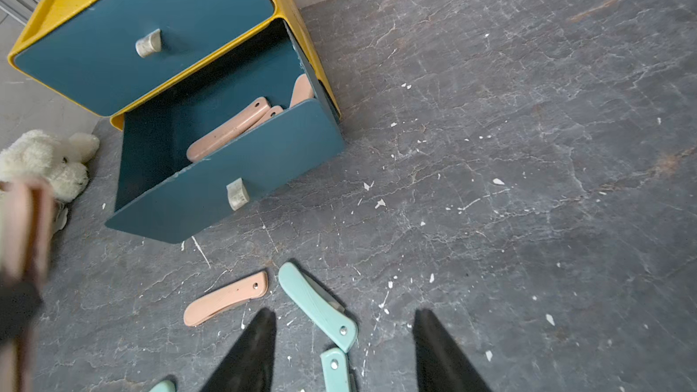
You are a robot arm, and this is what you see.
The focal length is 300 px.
<question>Which direction and how far sideways to align the fingertips with the bottom drawer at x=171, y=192 in centimetres? Roughly is fine.</question>
<answer>13 cm to the left</answer>
<question>How much more must the gripper move forward for its fingers to be level with the bottom drawer in centimetres? Roughly is fine.</question>
<answer>12 cm</answer>
